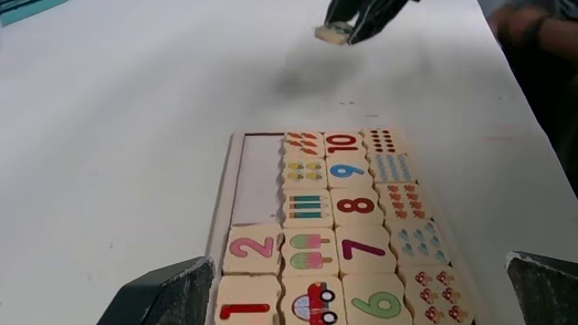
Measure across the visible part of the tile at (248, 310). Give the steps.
Real size ≈ 2.6 cm
Opposite edges: (216, 310), (276, 310)
Size in the image = 276 − 216 = 60 px
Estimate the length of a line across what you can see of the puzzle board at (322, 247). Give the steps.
Real size ≈ 12.9 cm
Opposite edges: (208, 252), (454, 242)
Size in the image = √((454 − 208)² + (252 − 242)²) = 246 px
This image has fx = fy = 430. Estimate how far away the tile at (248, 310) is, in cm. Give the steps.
Depth = focal length × real size / size in the image = 430 × 2.6 / 60 = 18.6 cm
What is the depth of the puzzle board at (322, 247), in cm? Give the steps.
Depth = focal length × real size / size in the image = 430 × 12.9 / 246 = 22.5 cm
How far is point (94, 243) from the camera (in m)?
0.22
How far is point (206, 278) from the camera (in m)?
0.09
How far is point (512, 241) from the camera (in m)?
0.24
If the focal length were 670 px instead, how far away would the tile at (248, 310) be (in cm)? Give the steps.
Depth = focal length × real size / size in the image = 670 × 2.6 / 60 = 29.0 cm
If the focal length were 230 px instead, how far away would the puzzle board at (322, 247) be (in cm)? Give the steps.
Depth = focal length × real size / size in the image = 230 × 12.9 / 246 = 12.1 cm
